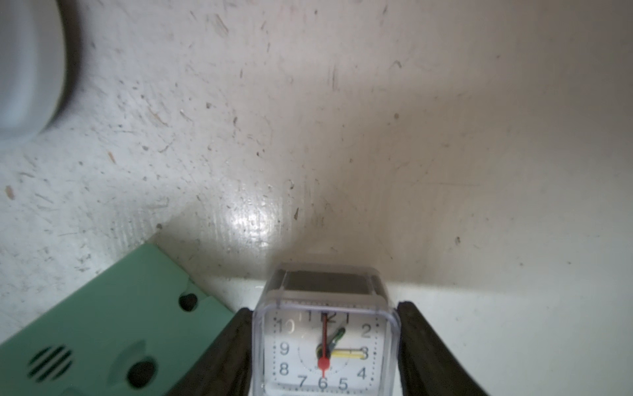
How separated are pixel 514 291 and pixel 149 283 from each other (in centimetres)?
17.7

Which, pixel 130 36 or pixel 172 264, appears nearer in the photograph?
pixel 130 36

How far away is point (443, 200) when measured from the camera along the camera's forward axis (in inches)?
4.03

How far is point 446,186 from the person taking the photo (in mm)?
100

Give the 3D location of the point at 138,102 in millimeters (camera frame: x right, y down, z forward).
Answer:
(-71, -33, 85)

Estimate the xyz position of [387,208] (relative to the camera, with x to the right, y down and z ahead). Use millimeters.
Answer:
(30, 6, 103)

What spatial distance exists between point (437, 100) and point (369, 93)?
0.03m

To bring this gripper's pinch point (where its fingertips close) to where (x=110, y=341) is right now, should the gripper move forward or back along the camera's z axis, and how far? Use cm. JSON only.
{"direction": "back", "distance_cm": 2.0}

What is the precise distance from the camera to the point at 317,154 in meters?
0.09

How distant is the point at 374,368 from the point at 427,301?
0.06 meters

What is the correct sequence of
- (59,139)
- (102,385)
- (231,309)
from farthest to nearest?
(231,309) > (59,139) > (102,385)

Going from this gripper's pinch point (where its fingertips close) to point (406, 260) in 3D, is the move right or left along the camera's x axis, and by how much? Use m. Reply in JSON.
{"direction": "right", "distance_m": 0.042}

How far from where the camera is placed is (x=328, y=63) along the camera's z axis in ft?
0.28

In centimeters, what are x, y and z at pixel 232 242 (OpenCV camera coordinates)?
(-4.3, 2.2, 10.6)

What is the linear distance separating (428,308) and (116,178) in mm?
161

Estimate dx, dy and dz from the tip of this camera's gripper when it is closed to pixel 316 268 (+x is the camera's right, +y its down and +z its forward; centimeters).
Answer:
(-0.3, -1.6, 1.5)

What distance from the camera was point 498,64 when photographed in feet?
0.28

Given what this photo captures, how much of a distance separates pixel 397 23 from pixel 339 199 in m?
0.07

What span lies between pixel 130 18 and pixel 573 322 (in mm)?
248

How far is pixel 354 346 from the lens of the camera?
7.9 centimetres

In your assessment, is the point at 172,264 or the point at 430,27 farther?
the point at 172,264

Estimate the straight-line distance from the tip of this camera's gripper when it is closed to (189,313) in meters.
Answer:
0.06

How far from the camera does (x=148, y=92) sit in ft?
0.28

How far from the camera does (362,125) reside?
9.1 cm

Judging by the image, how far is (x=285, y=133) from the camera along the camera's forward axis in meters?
0.09

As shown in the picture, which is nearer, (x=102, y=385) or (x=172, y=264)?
(x=102, y=385)

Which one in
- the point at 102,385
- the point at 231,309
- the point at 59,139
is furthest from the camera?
the point at 231,309
